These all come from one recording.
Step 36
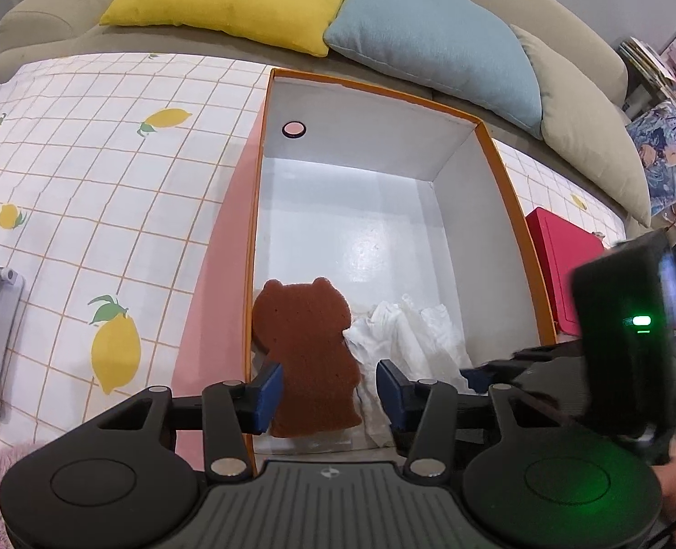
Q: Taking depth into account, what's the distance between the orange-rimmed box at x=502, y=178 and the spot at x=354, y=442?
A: 26cm
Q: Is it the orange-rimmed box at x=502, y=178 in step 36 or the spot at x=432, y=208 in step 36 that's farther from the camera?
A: the spot at x=432, y=208 in step 36
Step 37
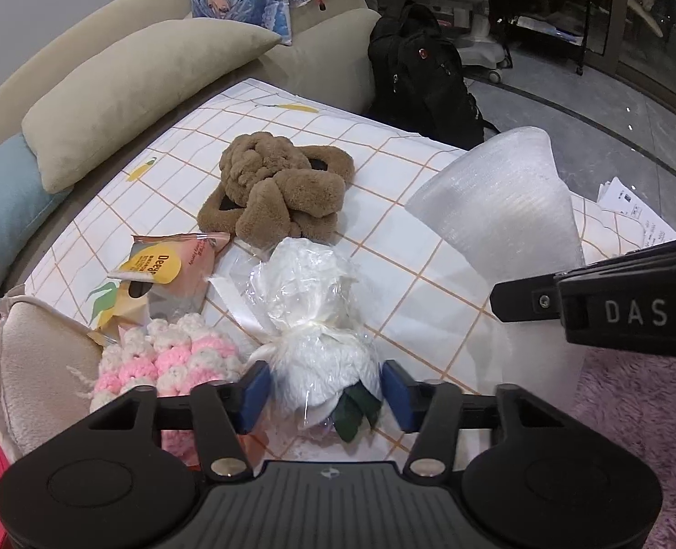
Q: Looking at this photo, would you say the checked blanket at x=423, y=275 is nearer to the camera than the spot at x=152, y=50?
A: yes
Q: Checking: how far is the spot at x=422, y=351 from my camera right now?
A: 20cm
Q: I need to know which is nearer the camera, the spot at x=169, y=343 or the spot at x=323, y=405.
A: the spot at x=323, y=405
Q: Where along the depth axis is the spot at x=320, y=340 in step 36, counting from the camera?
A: 24cm
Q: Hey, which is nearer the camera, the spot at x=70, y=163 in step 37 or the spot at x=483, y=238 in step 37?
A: the spot at x=483, y=238 in step 37
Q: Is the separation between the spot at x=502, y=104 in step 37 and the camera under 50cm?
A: no
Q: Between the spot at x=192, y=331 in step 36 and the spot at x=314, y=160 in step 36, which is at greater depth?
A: the spot at x=314, y=160 in step 36
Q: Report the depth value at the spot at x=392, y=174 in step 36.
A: 38cm
